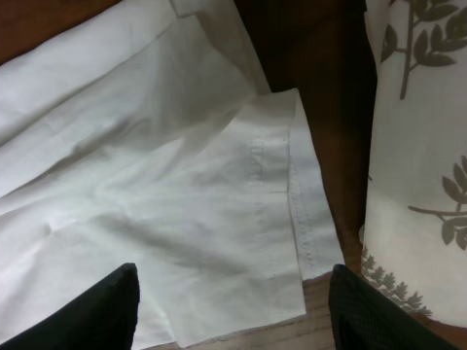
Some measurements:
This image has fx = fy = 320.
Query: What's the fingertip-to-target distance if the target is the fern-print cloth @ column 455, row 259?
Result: 3.9 in
